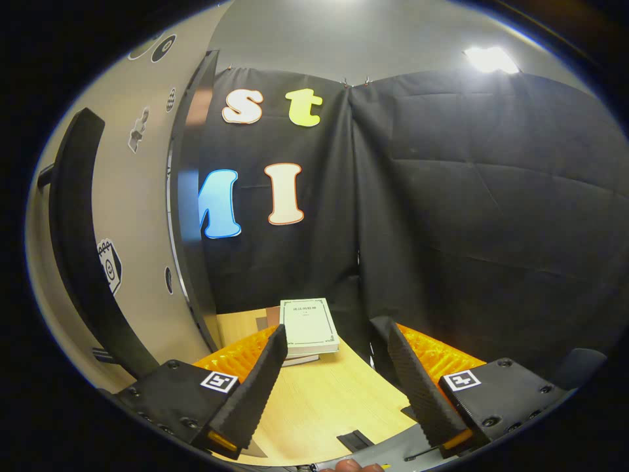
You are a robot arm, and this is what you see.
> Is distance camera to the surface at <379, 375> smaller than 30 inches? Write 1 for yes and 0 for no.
1
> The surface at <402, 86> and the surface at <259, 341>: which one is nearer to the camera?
surface at <259, 341>
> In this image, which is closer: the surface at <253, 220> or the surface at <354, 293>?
surface at <253, 220>
